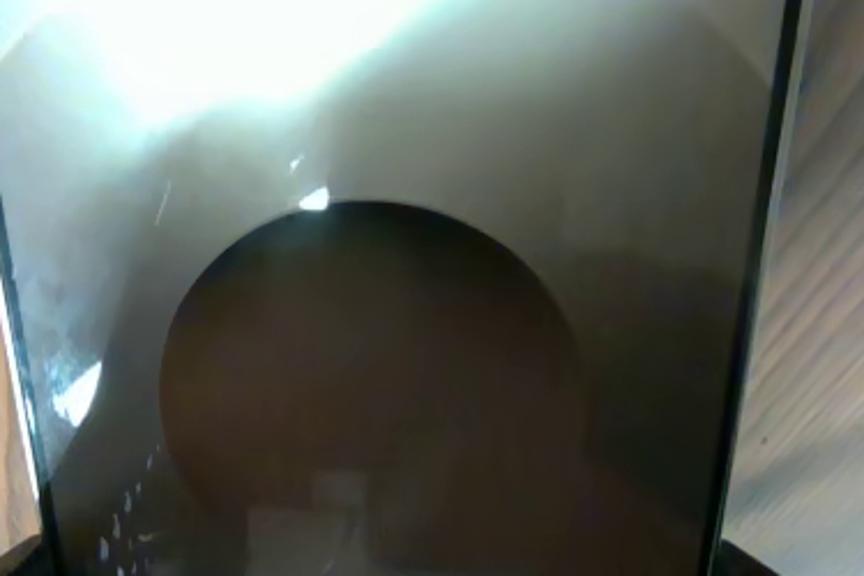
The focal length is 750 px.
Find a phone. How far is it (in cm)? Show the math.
Position in the image: (379, 132)
Endpoints: (5, 315), (752, 315)
Apparent size = 752 − 5 = 747 px
Actual size ≈ 7.9 cm
Depth = focal length × actual size / apparent size = 750 × 7.9 / 747 = 7.9 cm
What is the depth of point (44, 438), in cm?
8.3
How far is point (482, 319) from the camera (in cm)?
7.9
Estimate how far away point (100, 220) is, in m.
0.076
